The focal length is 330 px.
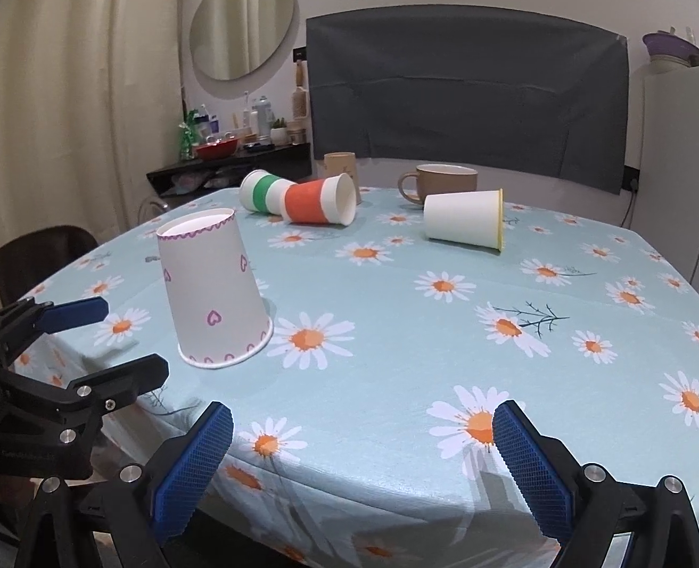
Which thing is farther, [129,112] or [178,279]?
[129,112]

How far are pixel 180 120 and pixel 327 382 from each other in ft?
5.21

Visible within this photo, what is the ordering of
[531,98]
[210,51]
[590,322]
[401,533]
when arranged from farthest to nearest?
1. [210,51]
2. [531,98]
3. [590,322]
4. [401,533]

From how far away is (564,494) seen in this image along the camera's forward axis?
0.05m

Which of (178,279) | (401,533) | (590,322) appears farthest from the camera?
(590,322)

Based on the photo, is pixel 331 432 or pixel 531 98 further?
pixel 531 98

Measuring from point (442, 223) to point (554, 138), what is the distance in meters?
0.87

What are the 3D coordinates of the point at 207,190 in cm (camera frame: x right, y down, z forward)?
(-54.6, -36.9, 115.1)

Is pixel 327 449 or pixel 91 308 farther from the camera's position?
pixel 91 308

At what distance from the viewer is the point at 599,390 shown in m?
0.16

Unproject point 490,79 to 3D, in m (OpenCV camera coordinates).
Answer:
(0.454, -0.690, 0.857)

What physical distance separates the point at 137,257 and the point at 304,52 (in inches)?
42.97

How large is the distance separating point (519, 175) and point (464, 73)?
0.40 metres

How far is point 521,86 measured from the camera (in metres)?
0.82

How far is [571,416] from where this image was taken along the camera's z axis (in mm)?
147

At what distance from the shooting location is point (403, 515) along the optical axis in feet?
0.42

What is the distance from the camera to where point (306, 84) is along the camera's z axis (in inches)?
43.59

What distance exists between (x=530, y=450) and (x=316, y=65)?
1.34 meters

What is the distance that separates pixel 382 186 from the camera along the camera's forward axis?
119.0 centimetres

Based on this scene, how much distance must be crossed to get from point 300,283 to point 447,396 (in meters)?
0.17

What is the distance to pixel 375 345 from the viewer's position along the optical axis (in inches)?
8.55

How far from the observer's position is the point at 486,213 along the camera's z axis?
329 mm

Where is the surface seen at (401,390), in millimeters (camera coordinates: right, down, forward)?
(30, 61, 180)
